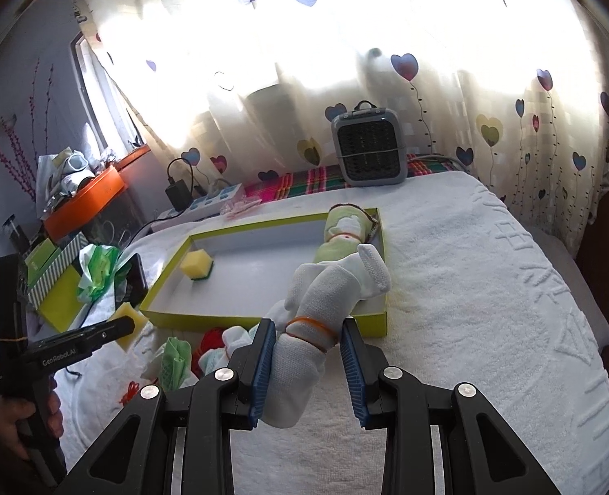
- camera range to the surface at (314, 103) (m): 0.448
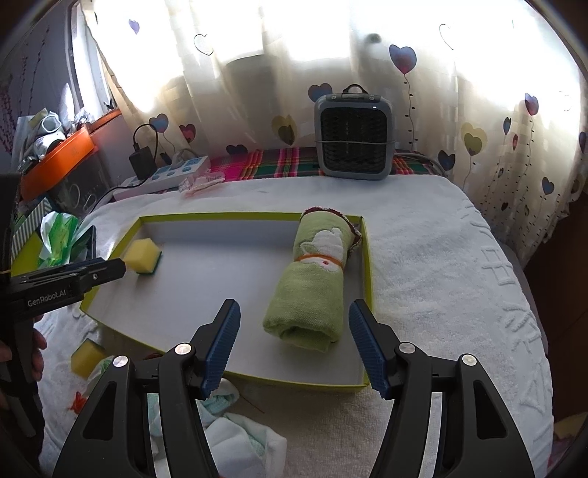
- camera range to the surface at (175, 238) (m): 0.254
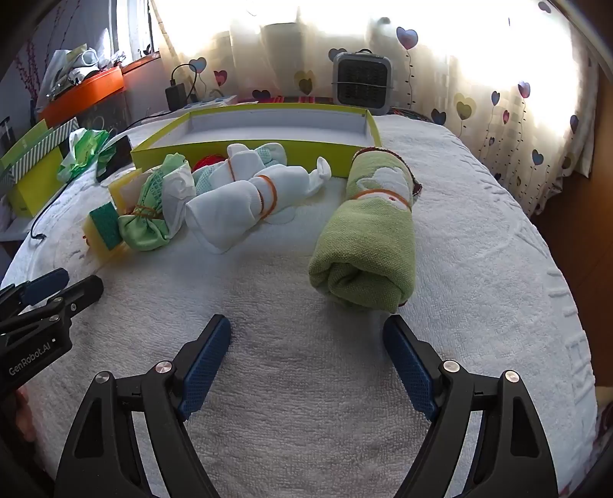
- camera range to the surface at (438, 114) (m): 0.431
